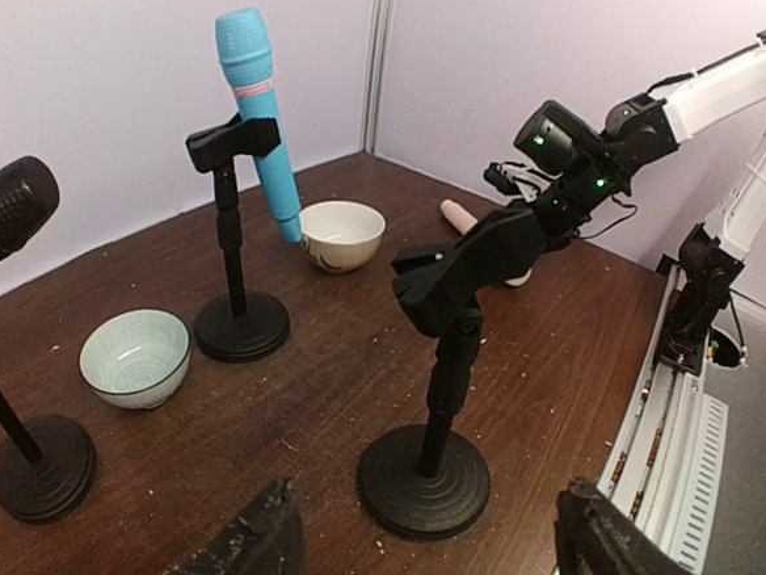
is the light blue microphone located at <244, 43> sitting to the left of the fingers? yes
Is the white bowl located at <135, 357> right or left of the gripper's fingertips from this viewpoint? left
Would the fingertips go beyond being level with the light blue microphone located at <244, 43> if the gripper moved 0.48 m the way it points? yes
